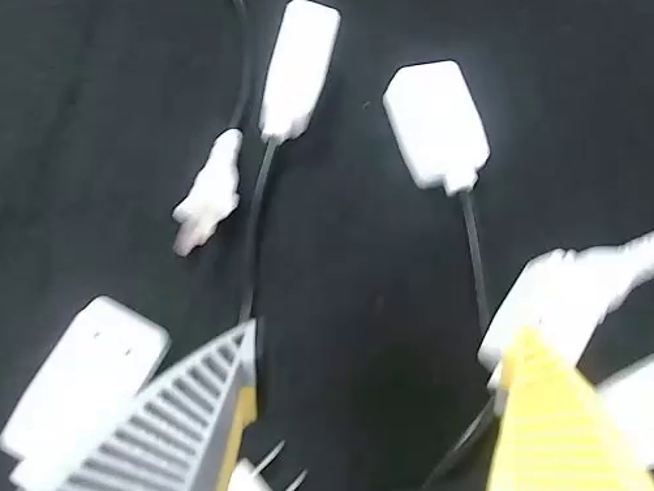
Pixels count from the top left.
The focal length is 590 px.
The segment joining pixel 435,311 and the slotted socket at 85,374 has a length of 13.4 centimetres.
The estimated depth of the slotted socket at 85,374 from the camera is 18.7 centimetres.
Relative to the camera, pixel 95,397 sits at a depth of 18.7 centimetres.
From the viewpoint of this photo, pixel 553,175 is 27.4 centimetres away.
